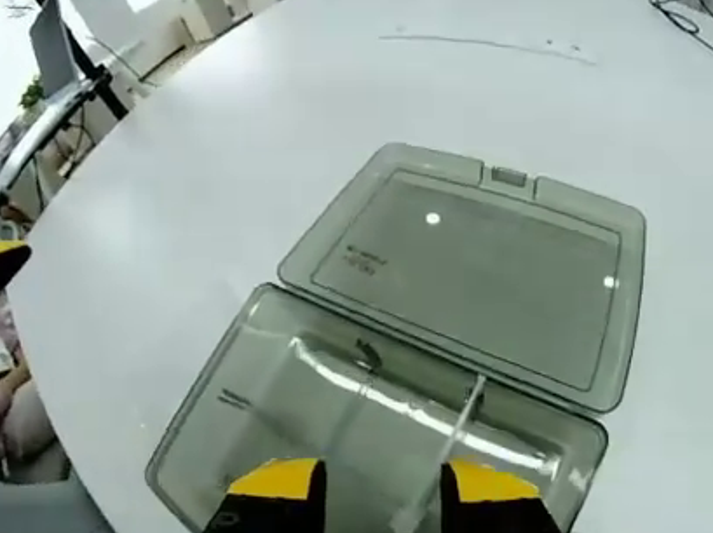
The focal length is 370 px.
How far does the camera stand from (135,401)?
8.28 inches

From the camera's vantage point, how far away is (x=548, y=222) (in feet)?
0.560

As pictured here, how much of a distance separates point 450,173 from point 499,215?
0.040 meters

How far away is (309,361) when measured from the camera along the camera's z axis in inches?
7.52

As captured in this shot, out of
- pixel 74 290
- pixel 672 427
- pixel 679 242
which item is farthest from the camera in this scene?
pixel 74 290

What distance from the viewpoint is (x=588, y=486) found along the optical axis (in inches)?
3.44

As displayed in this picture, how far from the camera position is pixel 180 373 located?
211mm

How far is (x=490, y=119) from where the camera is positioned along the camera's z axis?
26.6cm

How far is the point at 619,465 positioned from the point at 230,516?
16.0cm

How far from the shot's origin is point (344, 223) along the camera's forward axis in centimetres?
20.0

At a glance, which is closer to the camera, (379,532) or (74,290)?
(379,532)

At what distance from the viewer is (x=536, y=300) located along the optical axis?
0.486 ft

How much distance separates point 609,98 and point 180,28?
5.120m

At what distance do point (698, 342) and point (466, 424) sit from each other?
0.458 feet

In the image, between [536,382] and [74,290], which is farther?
[74,290]

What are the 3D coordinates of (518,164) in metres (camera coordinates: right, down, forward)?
(0.110, -0.073, 0.231)

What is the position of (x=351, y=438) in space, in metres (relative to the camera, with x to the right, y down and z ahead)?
(-0.003, 0.081, 0.162)

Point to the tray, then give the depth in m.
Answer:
[244, 396], 0.176 m

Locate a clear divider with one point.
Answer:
(438, 458)
